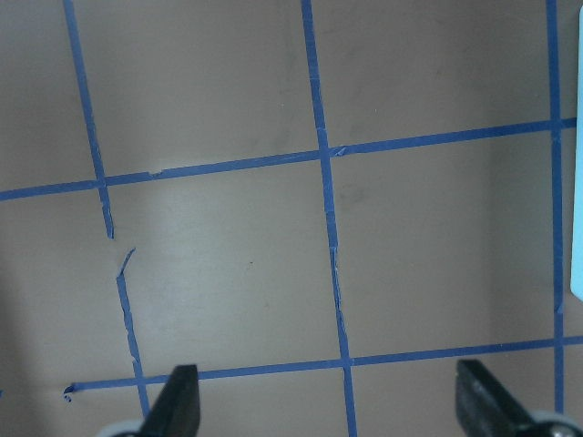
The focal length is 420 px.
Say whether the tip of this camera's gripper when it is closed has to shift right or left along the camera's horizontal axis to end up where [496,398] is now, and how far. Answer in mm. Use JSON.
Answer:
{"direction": "right", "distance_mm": 45}

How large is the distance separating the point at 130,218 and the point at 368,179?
265 mm

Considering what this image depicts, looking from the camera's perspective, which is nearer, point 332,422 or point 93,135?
point 93,135

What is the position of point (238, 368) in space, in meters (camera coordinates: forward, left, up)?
(0.500, 0.065, -0.177)

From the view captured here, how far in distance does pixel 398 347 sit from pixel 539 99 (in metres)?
0.303

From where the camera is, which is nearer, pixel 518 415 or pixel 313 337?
pixel 518 415

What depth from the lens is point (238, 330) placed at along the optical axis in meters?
0.490

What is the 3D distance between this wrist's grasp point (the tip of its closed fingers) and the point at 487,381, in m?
0.058

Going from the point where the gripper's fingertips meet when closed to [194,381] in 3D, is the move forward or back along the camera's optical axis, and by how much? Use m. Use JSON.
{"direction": "back", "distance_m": 0.022}

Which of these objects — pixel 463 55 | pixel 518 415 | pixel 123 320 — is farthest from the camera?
pixel 123 320

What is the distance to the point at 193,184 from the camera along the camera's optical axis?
18.16 inches

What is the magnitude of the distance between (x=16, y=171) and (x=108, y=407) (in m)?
0.299

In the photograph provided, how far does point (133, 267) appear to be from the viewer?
1.580 feet

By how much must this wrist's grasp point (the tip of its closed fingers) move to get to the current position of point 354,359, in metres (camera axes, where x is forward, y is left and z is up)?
(0.330, -0.059, -0.105)

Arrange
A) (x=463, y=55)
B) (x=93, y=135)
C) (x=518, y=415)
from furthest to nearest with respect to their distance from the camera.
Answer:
1. (x=93, y=135)
2. (x=463, y=55)
3. (x=518, y=415)

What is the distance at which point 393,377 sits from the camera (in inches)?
19.38

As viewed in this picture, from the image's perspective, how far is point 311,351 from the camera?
1.611 ft

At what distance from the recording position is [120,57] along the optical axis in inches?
17.31

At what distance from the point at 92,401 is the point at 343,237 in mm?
367

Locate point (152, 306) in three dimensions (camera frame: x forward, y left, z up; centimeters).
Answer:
(48.9, 16.3, -10.1)

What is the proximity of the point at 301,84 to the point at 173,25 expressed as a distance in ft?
0.472

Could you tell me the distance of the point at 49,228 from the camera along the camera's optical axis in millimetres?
477

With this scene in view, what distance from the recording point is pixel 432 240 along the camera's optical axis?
461 millimetres

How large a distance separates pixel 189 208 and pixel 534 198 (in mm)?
369

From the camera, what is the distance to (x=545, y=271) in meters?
0.461

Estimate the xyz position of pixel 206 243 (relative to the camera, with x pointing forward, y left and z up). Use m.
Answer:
(0.473, 0.097, -0.028)

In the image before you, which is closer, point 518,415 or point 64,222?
point 518,415
